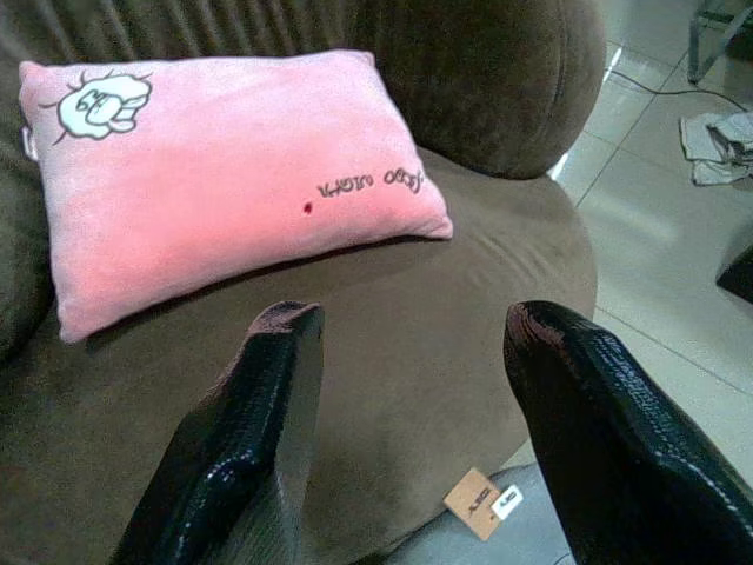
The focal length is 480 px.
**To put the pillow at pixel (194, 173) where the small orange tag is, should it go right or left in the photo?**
right

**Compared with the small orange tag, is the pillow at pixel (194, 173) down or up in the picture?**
up

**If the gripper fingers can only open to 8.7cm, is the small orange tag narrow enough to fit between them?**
Yes.

